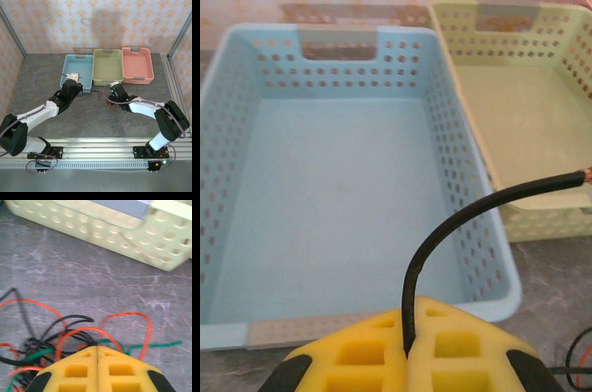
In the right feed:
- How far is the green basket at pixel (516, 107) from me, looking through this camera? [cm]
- 39.1 cm.
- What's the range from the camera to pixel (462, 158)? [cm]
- 25.7 cm.
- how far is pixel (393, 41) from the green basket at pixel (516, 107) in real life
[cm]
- 17.0 cm.
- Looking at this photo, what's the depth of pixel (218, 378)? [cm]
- 21.6 cm.
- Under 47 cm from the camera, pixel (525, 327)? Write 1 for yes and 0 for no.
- 1
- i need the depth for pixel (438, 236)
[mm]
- 66 mm.
